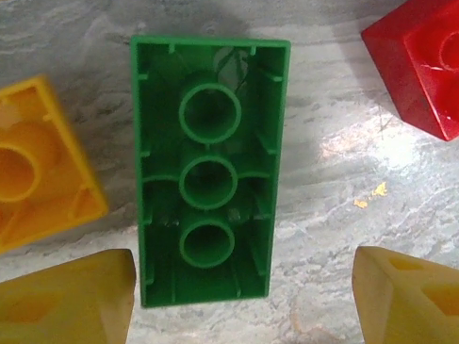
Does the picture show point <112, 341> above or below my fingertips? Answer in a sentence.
In the picture, point <112, 341> is below the fingertips.
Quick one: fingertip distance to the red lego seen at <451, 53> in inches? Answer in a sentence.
The red lego seen at <451, 53> is 2.9 inches away.
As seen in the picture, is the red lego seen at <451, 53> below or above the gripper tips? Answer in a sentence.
In the picture, the red lego seen at <451, 53> is above the gripper tips.
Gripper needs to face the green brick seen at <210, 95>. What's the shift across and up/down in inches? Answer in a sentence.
Go 0.3 inches left and 1.6 inches up.
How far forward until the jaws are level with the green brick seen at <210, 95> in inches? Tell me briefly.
About 0.7 inches, forward only.
